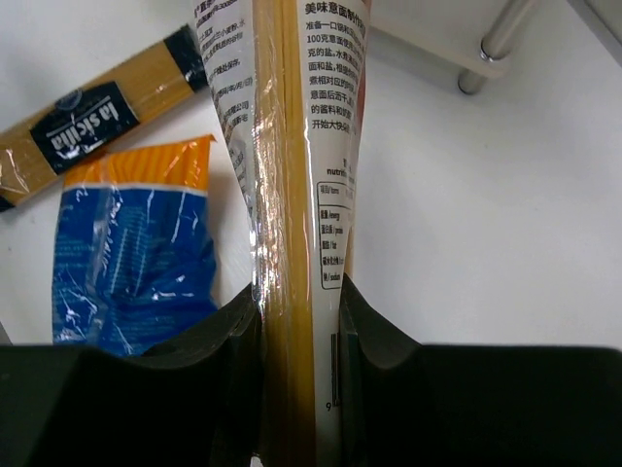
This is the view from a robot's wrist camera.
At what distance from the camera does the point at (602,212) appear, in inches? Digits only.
15.0

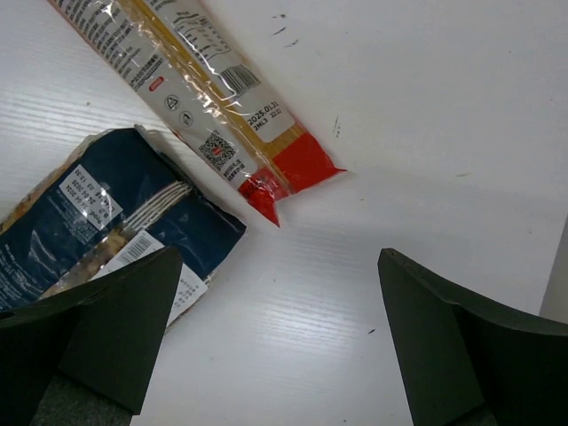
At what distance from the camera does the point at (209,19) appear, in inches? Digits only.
9.9

